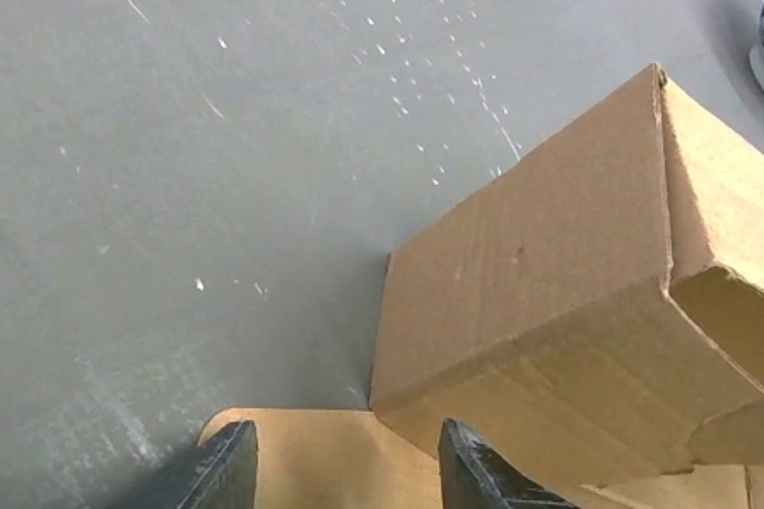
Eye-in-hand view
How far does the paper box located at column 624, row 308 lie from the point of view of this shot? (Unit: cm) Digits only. 11.5
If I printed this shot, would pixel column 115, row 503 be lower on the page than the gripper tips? yes
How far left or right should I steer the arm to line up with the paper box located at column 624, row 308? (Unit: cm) 4.8 right
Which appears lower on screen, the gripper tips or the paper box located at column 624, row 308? the gripper tips
